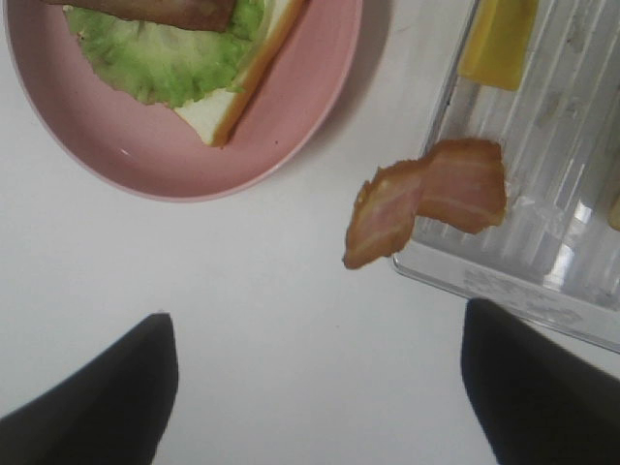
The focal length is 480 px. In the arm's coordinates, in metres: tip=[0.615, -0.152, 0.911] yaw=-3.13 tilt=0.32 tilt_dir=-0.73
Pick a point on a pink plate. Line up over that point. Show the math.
Pink plate: at (140, 147)
Where the gripper would land: (348, 271)
Gap right in the picture ≈ -0.139 m
Gap up in the picture ≈ 0.045 m
Picture right, in the arm's axes = (cos(yaw), sin(yaw)) = (cos(-3.13), sin(-3.13)) = (-1.000, -0.012)
Picture up, in the arm's axes = (-sin(yaw), cos(yaw)) = (0.012, -1.000)
Move = gap right × picture right + gap up × picture up = -0.139 × (-1.000, -0.012) + 0.045 × (0.012, -1.000) = (0.140, -0.043) m
New position = tip + move = (0.615, -0.152) + (0.140, -0.043) = (0.755, -0.195) m
Distance to move = √(0.140² + (-0.043)²) = 0.146 m
Lined up before moving (within 0.02 m)? 0.146 ≥ 0.02, so no
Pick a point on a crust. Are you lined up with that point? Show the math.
Crust: at (269, 48)
Where the gripper would land: (348, 271)
Gap right in the picture ≈ -0.056 m
Gap up in the picture ≈ 0.098 m
Picture right, in the arm's axes = (cos(yaw), sin(yaw)) = (cos(-3.13), sin(-3.13)) = (-1.000, -0.012)
Picture up, in the arm's axes = (-sin(yaw), cos(yaw)) = (0.012, -1.000)
Move = gap right × picture right + gap up × picture up = -0.056 × (-1.000, -0.012) + 0.098 × (0.012, -1.000) = (0.057, -0.097) m
New position = tip + move = (0.615, -0.152) + (0.057, -0.097) = (0.672, -0.249) m
Distance to move = √(0.057² + (-0.097)²) = 0.113 m
Lined up (within 0.02 m)? 0.113 ≥ 0.02, so no
